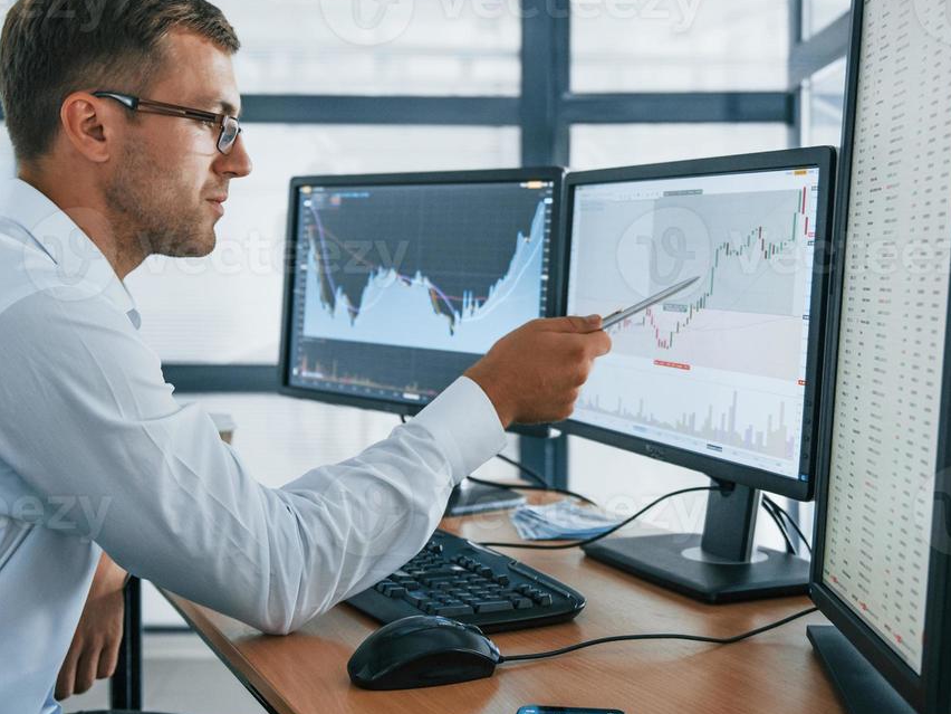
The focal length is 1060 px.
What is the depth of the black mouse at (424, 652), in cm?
101.3
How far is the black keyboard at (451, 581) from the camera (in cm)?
122.4
